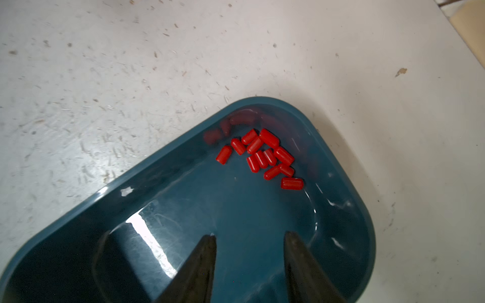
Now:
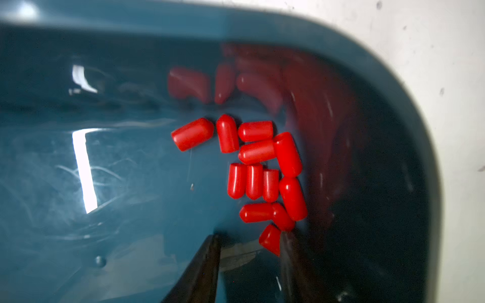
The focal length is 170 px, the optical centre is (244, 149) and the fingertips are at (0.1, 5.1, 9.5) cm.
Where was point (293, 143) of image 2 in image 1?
[268, 132]
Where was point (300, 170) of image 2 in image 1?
[279, 141]
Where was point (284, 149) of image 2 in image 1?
[264, 136]
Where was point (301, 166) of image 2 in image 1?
[278, 139]
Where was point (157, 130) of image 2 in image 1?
[209, 161]
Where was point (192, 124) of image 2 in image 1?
[222, 150]
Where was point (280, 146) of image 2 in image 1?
[262, 136]
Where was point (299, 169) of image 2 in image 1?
[276, 141]
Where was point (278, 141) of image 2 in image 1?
[260, 134]
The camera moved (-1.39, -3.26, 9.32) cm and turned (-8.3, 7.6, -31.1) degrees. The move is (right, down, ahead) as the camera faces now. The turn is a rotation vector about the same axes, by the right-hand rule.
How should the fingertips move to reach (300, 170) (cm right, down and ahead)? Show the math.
Same point in image 1: (279, 141)
Lens distortion: small
Without the rotation = (279, 141) rotated by (8.3, -7.6, 31.1) degrees = (263, 131)
Shift in y = 131 - 170 = -39 px
Pixels from centre = 131 - 149 = -18 px
Depth = (focal length * move down - pixels from centre * move ahead) / shift = (170 * (-3.26) - (-18) * 9.32) / (-39) = (-554.2 - (-167.76)) / (-39) = -386.44 / (-39) = 9.9 cm
Right of the camera = (x - centre x) * depth / focal length = (300 - 244) * 9.9 / 170 = 3.3 cm
Down from the camera = (y - centre y) * depth / focal length = (170 - 149) * 9.9 / 170 = 1.2 cm
From the fingertips = (right, down, depth) - fingertips = (3.3, 1.2, 9.9) - (0.1, 5.1, 9.5) = (3.2, -3.9, 0.4) cm
Would the fingertips close on that exact spot? no
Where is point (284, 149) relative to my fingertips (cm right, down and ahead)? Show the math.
Same point in image 1: (264, 136)
Lens distortion: small
Without the rotation = (264, 136) rotated by (8.3, -7.6, 31.1) degrees = (253, 119)
Shift in x = 253 - 284 = -31 px
Pixels from centre = 253 - 244 = 9 px
Depth = (focal length * move right - pixels from centre * move ahead) / shift = (170 * (-1.39) - 9 * 9.32) / (-31) = (-236.3 - 83.88) / (-31) = -320.18 / (-31) = 10.3 cm
Right of the camera = (x - centre x) * depth / focal length = (284 - 244) * 10.3 / 170 = 2.4 cm
Down from the camera = (y - centre y) * depth / focal length = (149 - 149) * 10.3 / 170 = 0.0 cm
From the fingertips = (right, down, depth) - fingertips = (2.4, 0.0, 10.3) - (0.1, 5.1, 9.5) = (2.3, -5.1, 0.8) cm
Would the fingertips close on that exact spot? no
